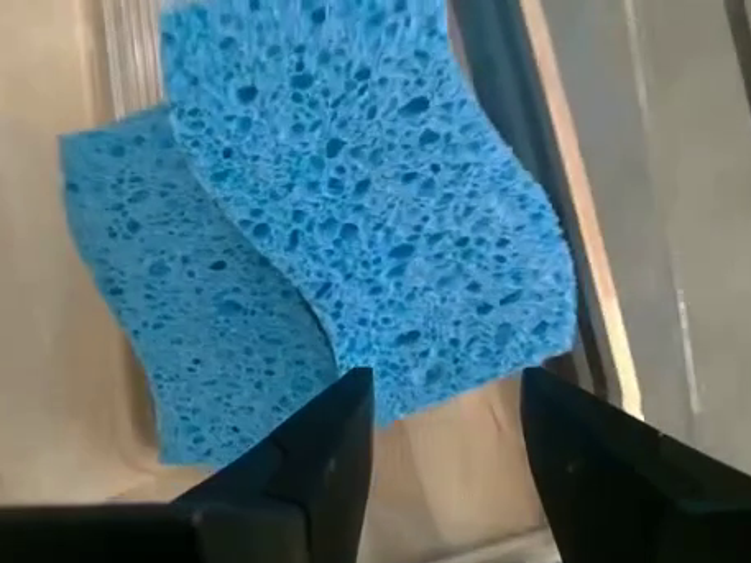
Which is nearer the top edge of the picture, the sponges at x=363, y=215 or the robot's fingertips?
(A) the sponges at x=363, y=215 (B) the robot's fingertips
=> (A) the sponges at x=363, y=215
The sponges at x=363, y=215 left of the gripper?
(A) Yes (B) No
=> (A) Yes
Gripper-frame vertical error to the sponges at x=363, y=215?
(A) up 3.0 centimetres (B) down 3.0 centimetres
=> (A) up 3.0 centimetres
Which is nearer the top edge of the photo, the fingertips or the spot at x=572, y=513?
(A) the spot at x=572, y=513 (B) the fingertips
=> (B) the fingertips
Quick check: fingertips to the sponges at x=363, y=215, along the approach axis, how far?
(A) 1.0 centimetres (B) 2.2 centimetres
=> (B) 2.2 centimetres
